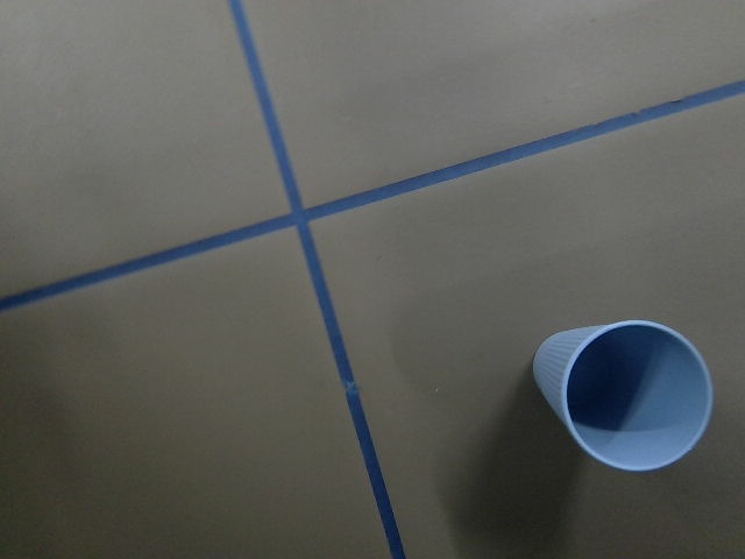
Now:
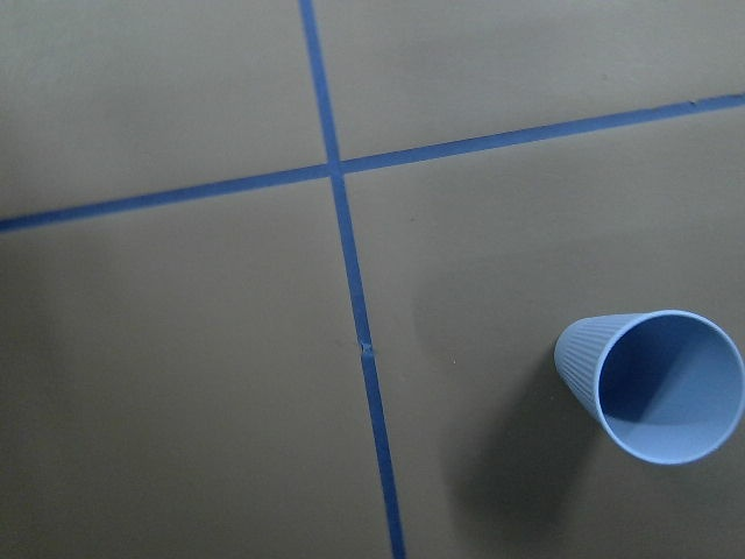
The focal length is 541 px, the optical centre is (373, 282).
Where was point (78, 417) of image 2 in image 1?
[181, 506]
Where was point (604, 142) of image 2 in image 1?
[559, 164]
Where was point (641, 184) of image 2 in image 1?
[600, 189]
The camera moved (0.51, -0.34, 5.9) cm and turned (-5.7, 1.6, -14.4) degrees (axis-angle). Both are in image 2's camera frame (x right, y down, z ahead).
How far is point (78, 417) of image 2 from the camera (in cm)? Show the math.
In image 1: (181, 506)
Lens distortion: small
With the camera's turn undone = (181, 506) rotated by (5.7, -1.6, 14.4) degrees = (128, 393)
Shift in x = 128 − 78 = 50 px
Pixels from centre = 128 − 373 = -245 px
Depth = (focal length × move right − pixels from centre × move ahead) / shift = (541 × 0.51 − (-245) × 5.9) / 50 = (275.91 − (-1445.5)) / 50 = 1721.41 / 50 = 34.4 cm
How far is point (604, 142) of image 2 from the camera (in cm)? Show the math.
In image 1: (559, 164)
Lens distortion: small
With the camera's turn undone = (559, 164) rotated by (5.7, -1.6, 14.4) degrees = (577, 158)
Shift in x = 577 − 604 = -27 px
Pixels from centre = 577 − 373 = 204 px
Depth = (focal length × move right − pixels from centre × move ahead) / shift = (541 × 0.51 − 204 × 5.9) / (-27) = (275.91 − 1203.6) / (-27) = -927.69 / (-27) = 34.4 cm
